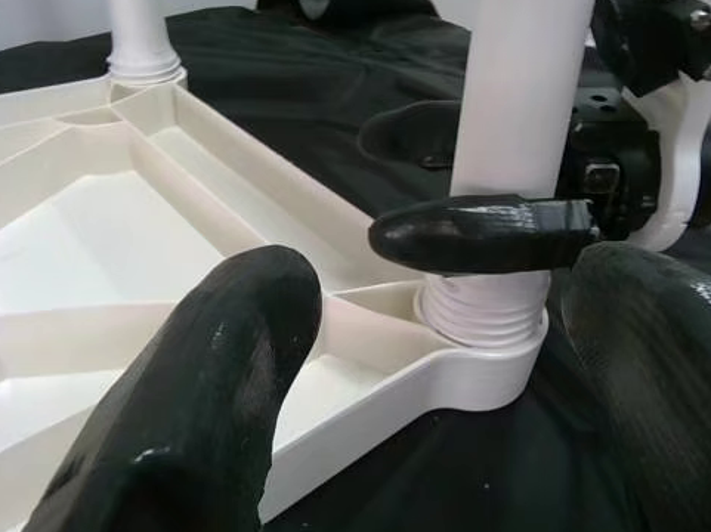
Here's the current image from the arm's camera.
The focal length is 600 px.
Please tell me the depth of point (560, 528) as seen from the camera. I need it in centimetres. -> 21.4 cm
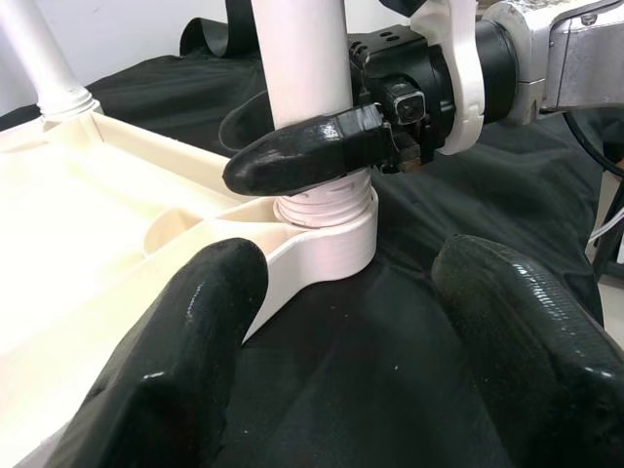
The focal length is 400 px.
Please tell me the depth of point (359, 300) as seen from the camera. I need it in centimetres. -> 21.0 cm
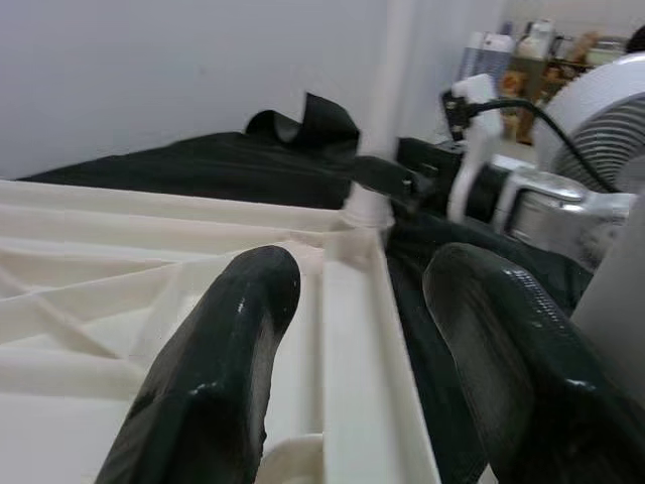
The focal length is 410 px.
Please tell me the depth of point (458, 94) as seen from the camera. I need it in centimetres. -> 27.2 cm
